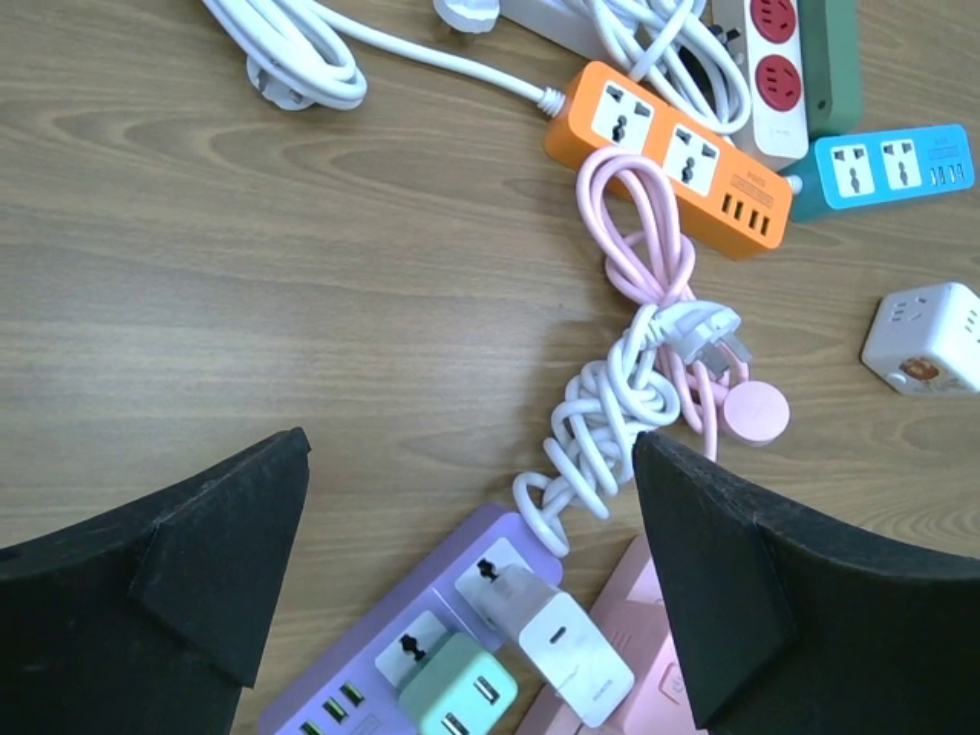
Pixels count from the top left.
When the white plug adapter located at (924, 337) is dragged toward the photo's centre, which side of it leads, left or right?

left

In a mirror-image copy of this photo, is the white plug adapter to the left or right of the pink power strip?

left

